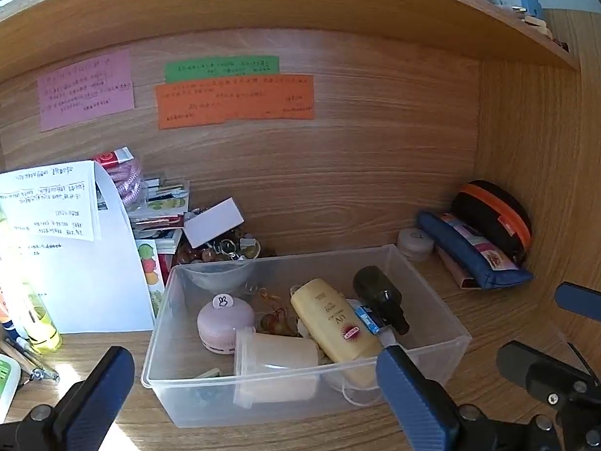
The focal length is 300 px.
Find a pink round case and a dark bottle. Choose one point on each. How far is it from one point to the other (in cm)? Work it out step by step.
Pink round case: pixel (224, 323), depth ≈ 29.4 cm
Dark bottle: pixel (381, 297), depth ≈ 29.7 cm
Difference across the image ≈ 16.5 cm
Depth difference = 29.7 − 29.4 = 0.3 cm
Straight-line distance = √(difference across the image² + depth difference²) = √(16.5² + 0.3²) = 16.5 cm
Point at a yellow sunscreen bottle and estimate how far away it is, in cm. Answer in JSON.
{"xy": [332, 323], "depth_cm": 24.1}
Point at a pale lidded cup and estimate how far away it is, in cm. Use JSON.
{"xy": [276, 355], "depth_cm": 22.4}
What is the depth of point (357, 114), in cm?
37.5
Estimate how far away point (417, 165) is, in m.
0.422
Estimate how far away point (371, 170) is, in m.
0.421
